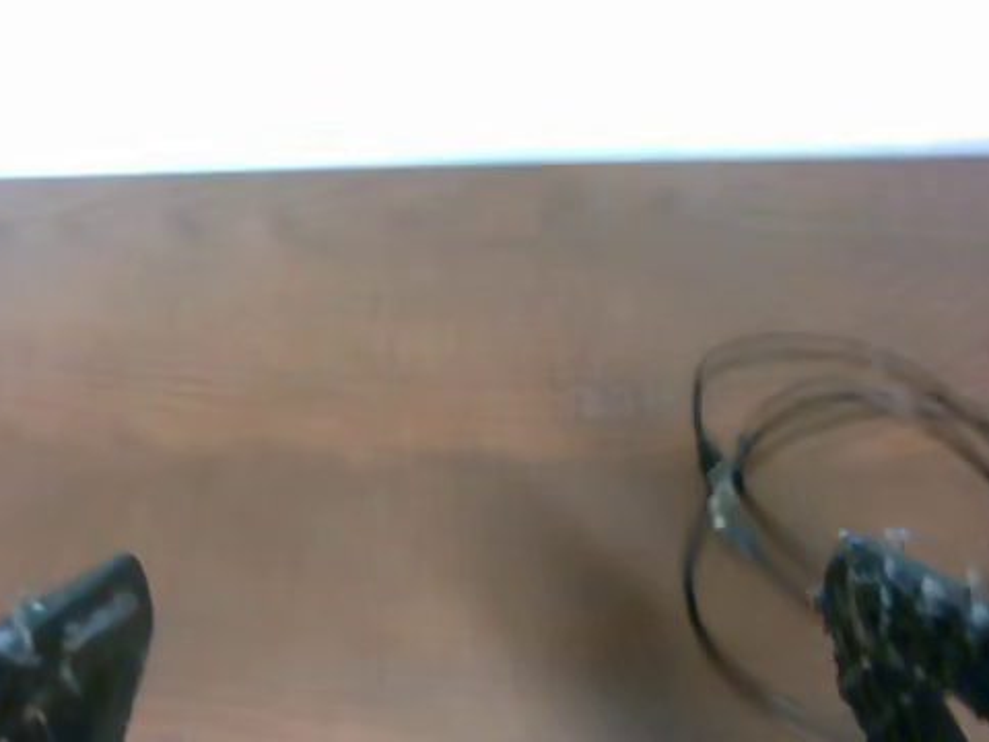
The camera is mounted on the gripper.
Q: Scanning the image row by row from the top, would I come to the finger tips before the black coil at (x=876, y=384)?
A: No.
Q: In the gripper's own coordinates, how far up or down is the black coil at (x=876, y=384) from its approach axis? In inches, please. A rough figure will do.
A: Shift 5 in down.
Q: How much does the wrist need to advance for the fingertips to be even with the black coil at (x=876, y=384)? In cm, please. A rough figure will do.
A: 32 cm in the pointing direction.
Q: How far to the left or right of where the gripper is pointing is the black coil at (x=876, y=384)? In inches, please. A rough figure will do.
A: Looks like 10 in to the right.
